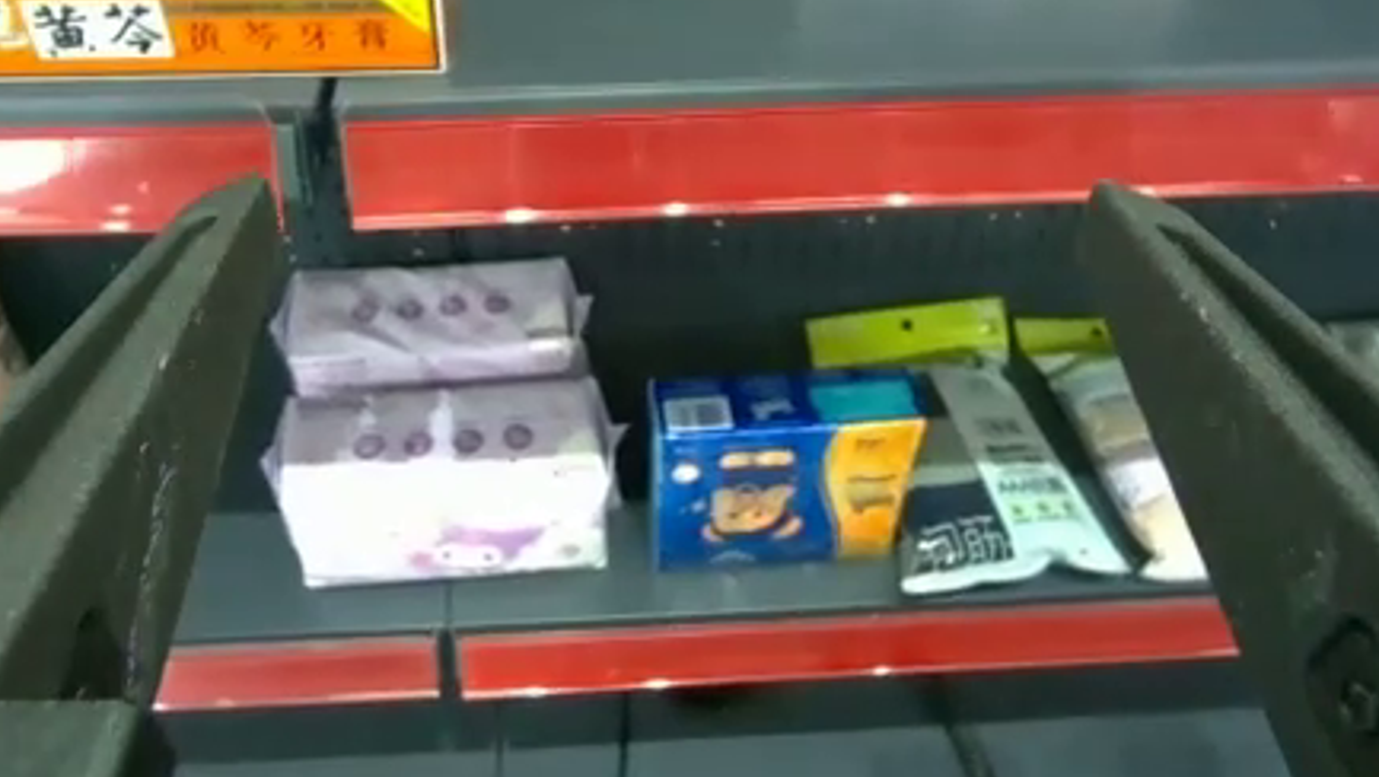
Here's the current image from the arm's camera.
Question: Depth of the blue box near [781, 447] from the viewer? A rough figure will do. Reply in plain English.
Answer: The depth at the blue box near [781, 447] is 62 cm.

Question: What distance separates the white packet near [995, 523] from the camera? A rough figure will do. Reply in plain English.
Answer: In this image, the depth of the white packet near [995, 523] is roughly 68 cm.

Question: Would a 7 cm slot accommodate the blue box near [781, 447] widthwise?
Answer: No.

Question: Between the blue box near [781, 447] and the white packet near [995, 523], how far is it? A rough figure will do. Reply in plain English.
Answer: The distance of the white packet near [995, 523] from the blue box near [781, 447] is about 18 cm.

